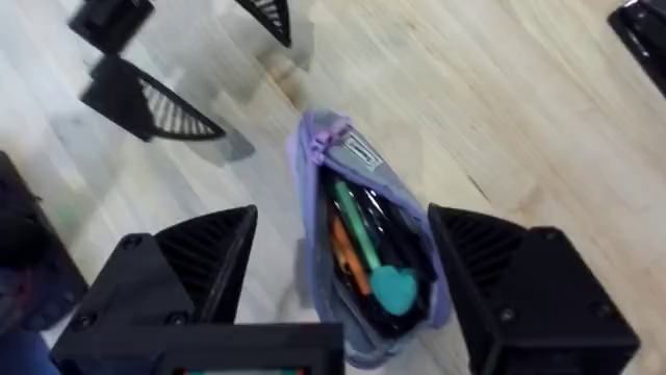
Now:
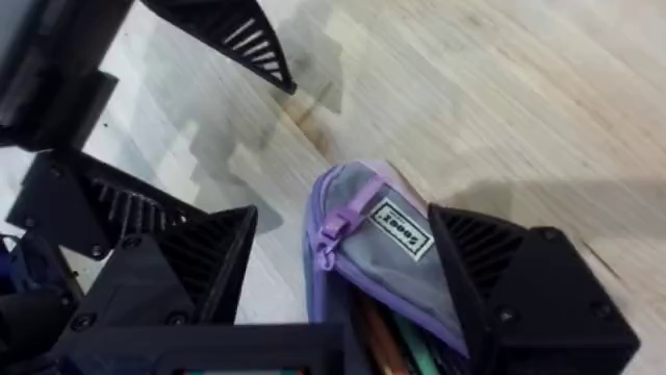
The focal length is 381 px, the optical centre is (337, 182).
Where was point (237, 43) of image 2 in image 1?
[259, 1]
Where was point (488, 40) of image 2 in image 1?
[420, 40]
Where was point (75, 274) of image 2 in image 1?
[37, 199]
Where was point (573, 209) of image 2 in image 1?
[464, 155]
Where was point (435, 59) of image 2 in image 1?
[384, 47]
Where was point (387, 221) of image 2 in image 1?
[351, 146]
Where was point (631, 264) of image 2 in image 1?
[493, 190]
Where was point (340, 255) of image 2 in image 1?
[326, 157]
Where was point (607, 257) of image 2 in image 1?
[481, 186]
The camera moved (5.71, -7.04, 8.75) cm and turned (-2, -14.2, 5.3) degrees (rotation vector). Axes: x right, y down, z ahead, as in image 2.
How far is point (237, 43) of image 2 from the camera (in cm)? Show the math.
Same point in image 1: (259, 1)
Lens distortion: small
Corrected for the turn = (259, 1) rotated by (2, 14.2, -5.3) degrees = (337, -7)
Shift in x = 337 - 237 = 100 px
Pixels from centre = 337 - 337 = 0 px
Depth = (focal length * move right - pixels from centre * move ahead) / shift = (381 * 5.71 - 0 * 8.75) / 100 = (2175.51 - 0) / 100 = 2175.51 / 100 = 21.8 cm
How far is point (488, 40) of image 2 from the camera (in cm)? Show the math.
Same point in image 1: (420, 40)
Lens distortion: small
Corrected for the turn = (420, 40) rotated by (2, 14.2, -5.3) degrees = (513, -1)
Shift in y = -1 - 40 = -41 px
Pixels from centre = -1 - 182 = -183 px
Depth = (focal length * move down - pixels from centre * move ahead) / shift = (381 * (-7.04) - (-183) * 8.75) / (-41) = (-2682.24 - (-1601.25)) / (-41) = -1080.99 / (-41) = 26.4 cm
